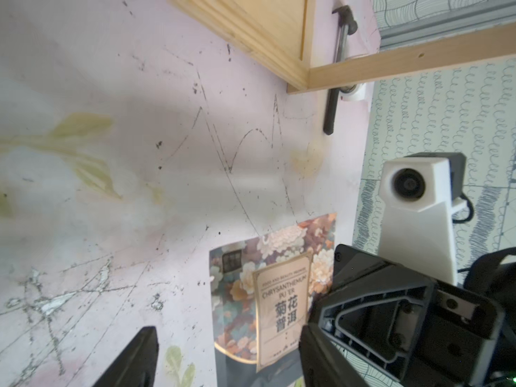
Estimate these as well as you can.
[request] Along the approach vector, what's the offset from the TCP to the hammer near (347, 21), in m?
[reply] 0.355
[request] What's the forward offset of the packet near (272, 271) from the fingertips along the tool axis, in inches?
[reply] 0.9
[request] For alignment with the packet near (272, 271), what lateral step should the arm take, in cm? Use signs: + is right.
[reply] +2.0
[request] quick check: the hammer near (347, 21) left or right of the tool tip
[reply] right
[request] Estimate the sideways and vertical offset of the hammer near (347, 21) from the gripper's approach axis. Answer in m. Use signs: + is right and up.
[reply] [+0.171, +0.156]
